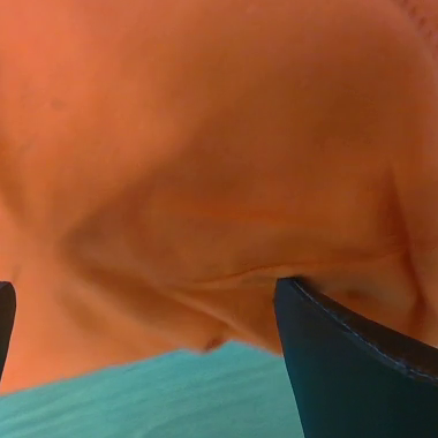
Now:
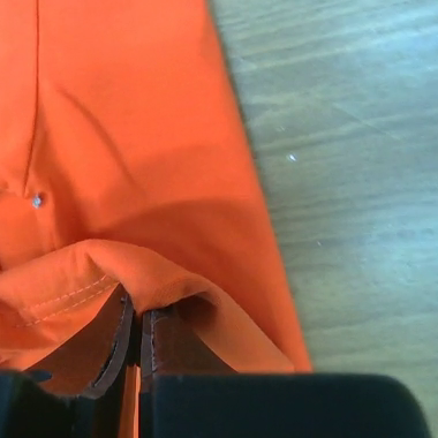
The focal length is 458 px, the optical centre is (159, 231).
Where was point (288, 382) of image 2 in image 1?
on the gripper
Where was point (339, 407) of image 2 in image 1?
on the gripper
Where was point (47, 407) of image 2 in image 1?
on the gripper
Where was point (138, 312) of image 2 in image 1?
on the gripper
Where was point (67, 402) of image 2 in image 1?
on the gripper
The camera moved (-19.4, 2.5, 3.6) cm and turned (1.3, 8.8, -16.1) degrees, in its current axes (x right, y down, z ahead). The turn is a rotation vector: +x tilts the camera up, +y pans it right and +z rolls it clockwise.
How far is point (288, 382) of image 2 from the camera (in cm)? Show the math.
Match in image 1: it moves with the camera, so can't triangulate
Estimated depth ≈ 3.3 cm
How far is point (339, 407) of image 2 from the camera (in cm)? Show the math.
Match in image 1: it moves with the camera, so can't triangulate
Estimated depth ≈ 3.2 cm
